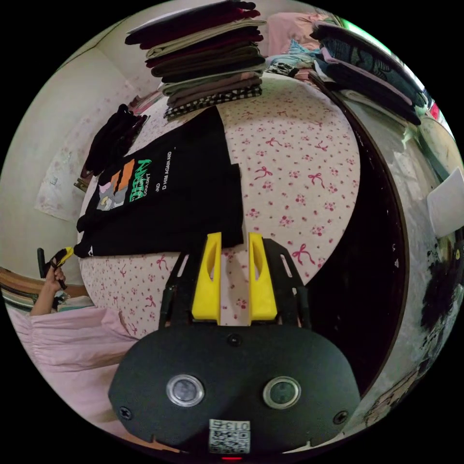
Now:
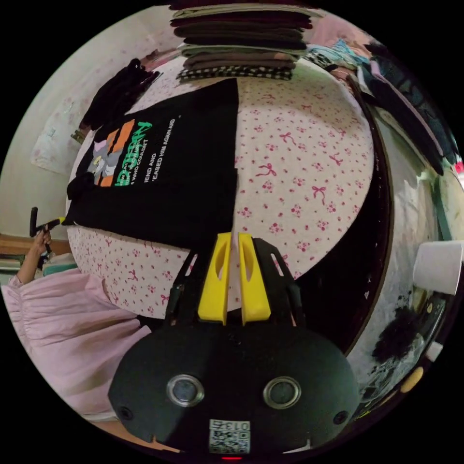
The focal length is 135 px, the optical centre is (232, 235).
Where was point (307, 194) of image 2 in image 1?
[306, 182]
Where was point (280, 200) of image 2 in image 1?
[282, 195]
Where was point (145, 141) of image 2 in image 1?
[147, 175]
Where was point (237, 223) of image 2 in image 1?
[247, 224]
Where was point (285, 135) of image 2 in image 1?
[270, 140]
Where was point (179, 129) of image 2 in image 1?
[176, 160]
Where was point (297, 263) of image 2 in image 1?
[317, 249]
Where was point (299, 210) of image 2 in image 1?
[303, 198]
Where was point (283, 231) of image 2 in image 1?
[294, 222]
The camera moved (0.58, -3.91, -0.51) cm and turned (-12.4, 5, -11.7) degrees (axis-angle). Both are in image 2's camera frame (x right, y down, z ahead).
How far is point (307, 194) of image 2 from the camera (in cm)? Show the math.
Same point in image 1: (306, 182)
Lens distortion: too large to triangulate
Depth by eye ≈ 19.8 cm
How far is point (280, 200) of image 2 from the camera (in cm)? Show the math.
Same point in image 1: (282, 195)
Lens distortion: small
Corrected for the turn = (282, 195) rotated by (12.4, -5, 11.7) degrees = (283, 173)
Shift in y = 173 - 200 = -27 px
Pixels from centre = 173 - 235 = -62 px
Depth = (focal length × move down - pixels from centre × move ahead) / shift = (135 × (-3.91) - (-62) × (-0.51)) / (-27) = (-527.85 - 31.62) / (-27) = -559.47 / (-27) = 20.7 cm
